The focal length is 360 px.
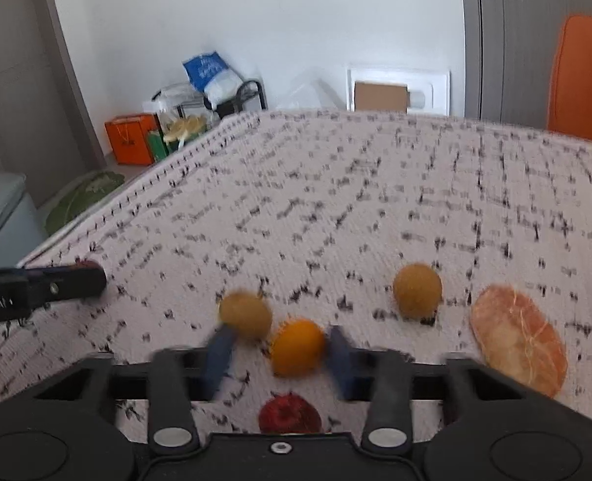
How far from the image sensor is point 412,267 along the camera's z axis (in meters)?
0.174

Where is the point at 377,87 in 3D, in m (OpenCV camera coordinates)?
(0.360, -0.672, 1.485)

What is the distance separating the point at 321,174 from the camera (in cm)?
30.3

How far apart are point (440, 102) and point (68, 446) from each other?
5.436ft

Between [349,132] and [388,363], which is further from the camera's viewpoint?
[349,132]

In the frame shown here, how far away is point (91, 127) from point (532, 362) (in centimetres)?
281.1

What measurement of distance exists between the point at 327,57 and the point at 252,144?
1.400m

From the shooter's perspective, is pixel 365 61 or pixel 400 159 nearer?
pixel 400 159

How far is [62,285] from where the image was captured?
0.158m

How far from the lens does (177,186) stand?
0.329 m

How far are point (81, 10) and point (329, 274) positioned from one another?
274.8 cm

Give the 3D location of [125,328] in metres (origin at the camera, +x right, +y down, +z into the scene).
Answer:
(-0.099, 0.051, 0.193)

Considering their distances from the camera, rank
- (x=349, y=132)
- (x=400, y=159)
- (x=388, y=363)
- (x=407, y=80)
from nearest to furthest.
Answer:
(x=388, y=363), (x=400, y=159), (x=349, y=132), (x=407, y=80)

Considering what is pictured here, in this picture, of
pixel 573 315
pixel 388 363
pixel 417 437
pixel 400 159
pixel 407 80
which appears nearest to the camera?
pixel 388 363

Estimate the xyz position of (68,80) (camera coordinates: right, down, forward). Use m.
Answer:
(-1.541, -1.104, 1.971)

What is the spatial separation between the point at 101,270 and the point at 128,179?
7.343ft

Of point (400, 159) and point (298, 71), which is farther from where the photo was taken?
point (298, 71)

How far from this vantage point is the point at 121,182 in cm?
213.2

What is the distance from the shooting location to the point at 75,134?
2231 millimetres

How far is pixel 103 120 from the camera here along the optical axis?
7.604 ft

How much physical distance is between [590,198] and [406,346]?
0.214 metres

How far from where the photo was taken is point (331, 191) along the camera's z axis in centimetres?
27.8

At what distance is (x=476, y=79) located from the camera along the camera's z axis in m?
1.295
